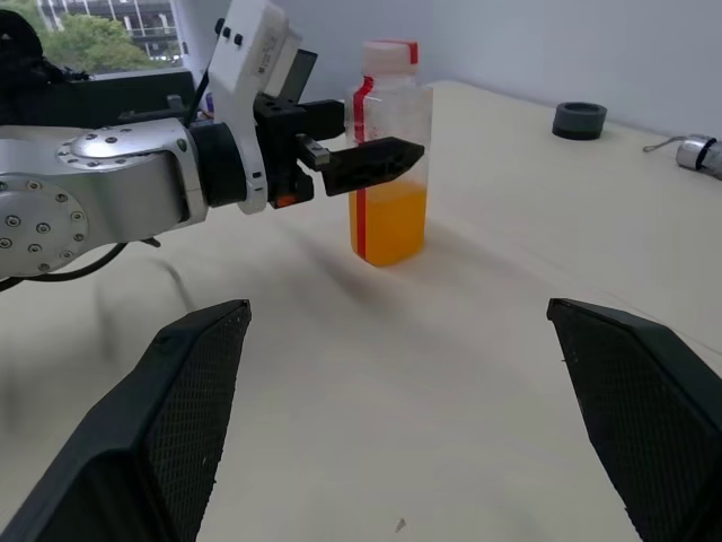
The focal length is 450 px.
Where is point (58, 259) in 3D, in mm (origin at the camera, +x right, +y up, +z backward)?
(-155, 7, -232)

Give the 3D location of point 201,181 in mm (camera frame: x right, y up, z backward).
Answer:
(-87, 53, -255)

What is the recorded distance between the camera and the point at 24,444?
0.25 m

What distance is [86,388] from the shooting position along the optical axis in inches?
10.85

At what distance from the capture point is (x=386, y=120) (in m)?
0.28

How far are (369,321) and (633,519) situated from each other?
24.2 cm

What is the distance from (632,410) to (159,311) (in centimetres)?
32.4

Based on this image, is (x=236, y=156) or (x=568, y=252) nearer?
(x=236, y=156)

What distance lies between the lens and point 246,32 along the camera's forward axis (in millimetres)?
218

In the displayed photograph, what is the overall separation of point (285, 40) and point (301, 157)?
6.3 cm

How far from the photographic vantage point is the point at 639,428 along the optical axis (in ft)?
0.23

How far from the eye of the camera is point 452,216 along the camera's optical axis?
429 millimetres

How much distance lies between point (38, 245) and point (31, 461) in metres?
0.12

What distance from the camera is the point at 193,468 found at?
0.231 feet

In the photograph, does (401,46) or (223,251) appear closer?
(401,46)

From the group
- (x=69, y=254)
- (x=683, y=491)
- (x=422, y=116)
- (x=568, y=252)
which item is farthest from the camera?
(x=568, y=252)

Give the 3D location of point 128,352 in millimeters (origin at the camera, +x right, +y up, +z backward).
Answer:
(-152, -54, -300)

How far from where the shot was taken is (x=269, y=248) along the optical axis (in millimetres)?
397

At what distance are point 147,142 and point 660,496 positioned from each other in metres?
0.25

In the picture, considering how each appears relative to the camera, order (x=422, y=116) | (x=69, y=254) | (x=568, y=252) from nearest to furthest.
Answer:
(x=69, y=254) < (x=422, y=116) < (x=568, y=252)

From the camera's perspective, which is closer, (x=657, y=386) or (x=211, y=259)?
(x=657, y=386)

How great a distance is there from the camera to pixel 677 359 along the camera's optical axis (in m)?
0.07

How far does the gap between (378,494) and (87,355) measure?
21.7cm
